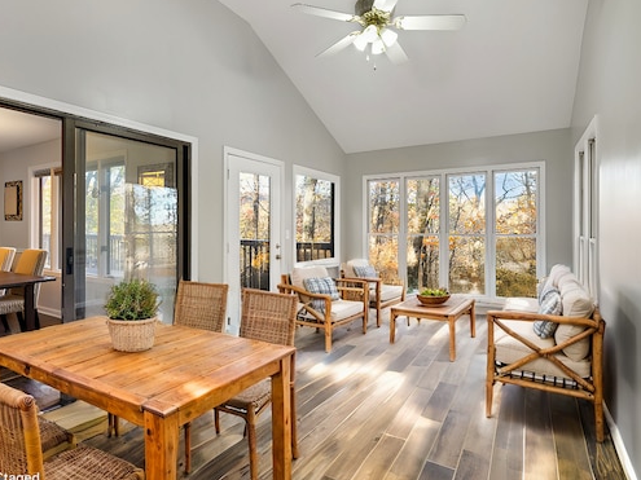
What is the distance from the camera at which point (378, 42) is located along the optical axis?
2927mm

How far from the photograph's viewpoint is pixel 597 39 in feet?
9.83

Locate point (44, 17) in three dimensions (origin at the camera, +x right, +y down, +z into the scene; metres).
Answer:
(-1.92, -1.56, 2.75)

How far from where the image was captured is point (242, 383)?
159 centimetres

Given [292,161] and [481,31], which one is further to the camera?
[292,161]

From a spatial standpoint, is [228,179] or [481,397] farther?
[228,179]

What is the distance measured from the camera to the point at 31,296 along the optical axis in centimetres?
366

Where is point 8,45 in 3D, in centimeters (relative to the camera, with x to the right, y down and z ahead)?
(-204, -128, 259)

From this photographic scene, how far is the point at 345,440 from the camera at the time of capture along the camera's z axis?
2.33 meters

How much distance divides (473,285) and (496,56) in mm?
3258

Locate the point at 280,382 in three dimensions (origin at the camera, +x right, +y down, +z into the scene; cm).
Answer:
(-18, 64, 179)

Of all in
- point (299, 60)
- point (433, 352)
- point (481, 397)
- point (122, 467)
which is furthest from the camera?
point (299, 60)

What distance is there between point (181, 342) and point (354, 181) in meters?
5.27

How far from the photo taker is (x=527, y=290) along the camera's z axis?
18.3 feet

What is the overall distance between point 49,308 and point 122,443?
4.37 meters

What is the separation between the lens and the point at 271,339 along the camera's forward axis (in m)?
2.26

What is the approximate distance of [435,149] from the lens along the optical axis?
612cm

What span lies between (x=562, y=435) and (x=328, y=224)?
466 centimetres

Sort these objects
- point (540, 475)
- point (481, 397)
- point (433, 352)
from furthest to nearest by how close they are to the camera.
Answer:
1. point (433, 352)
2. point (481, 397)
3. point (540, 475)

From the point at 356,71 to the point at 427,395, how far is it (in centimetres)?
404

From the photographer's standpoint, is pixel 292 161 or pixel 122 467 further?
pixel 292 161

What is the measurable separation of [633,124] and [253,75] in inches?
155

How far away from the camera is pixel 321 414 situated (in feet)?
8.68
